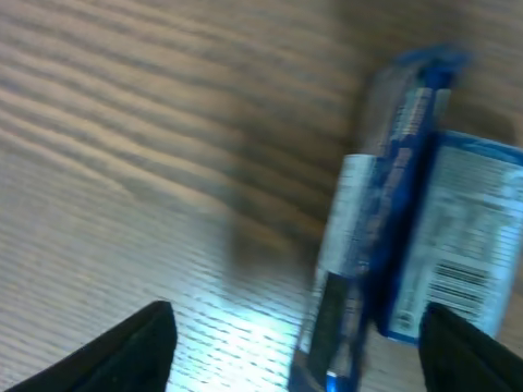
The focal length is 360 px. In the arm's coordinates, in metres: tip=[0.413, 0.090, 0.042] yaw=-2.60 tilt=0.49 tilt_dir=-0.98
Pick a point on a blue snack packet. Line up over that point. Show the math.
Blue snack packet: at (467, 239)
Going straight down, the gripper lands at: (295, 281)
Error right in the image ≈ 0.060 m
Error up in the image ≈ 0.020 m
Image right, in the arm's axes = (cos(yaw), sin(yaw)) = (cos(-2.60), sin(-2.60)) = (-0.857, -0.516)
Image up, in the arm's axes = (-sin(yaw), cos(yaw)) = (0.516, -0.857)
Move = error right × image right + error up × image up = 0.060 × (-0.857, -0.516) + 0.020 × (0.516, -0.857) = (-0.041, -0.048) m
Goal = tip + move = (0.413, 0.090) + (-0.041, -0.048) = (0.372, 0.042) m
Length of the move = √((-0.041)² + (-0.048)²) = 0.063 m
Already lined up (within 0.02 m)? 0.063 ≥ 0.02, so no
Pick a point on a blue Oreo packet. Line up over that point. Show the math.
Blue Oreo packet: at (412, 86)
Going straight down, the gripper lands at: (295, 281)
Error right in the image ≈ 0.040 m
Error up in the image ≈ 0.072 m
Image right, in the arm's axes = (cos(yaw), sin(yaw)) = (cos(-2.60), sin(-2.60)) = (-0.857, -0.516)
Image up, in the arm's axes = (-sin(yaw), cos(yaw)) = (0.516, -0.857)
Move = error right × image right + error up × image up = 0.040 × (-0.857, -0.516) + 0.072 × (0.516, -0.857) = (0.003, -0.082) m
Goal = tip + move = (0.413, 0.090) + (0.003, -0.082) = (0.416, 0.008) m
Length of the move = √(0.003² + (-0.082)²) = 0.082 m
Already lined up (within 0.02 m)? 0.082 ≥ 0.02, so no
